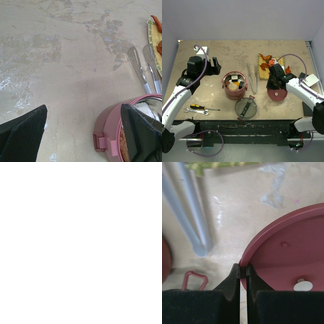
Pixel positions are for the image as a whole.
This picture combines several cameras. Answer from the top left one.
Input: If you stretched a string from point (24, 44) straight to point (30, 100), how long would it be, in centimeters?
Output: 14.5 centimeters.
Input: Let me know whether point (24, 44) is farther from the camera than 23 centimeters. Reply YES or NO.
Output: YES.
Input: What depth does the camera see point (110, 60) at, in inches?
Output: 16.2 inches.
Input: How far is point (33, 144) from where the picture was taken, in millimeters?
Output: 113 millimeters.
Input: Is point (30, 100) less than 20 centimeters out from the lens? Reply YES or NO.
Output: NO.
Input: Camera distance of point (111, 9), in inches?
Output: 18.2 inches.
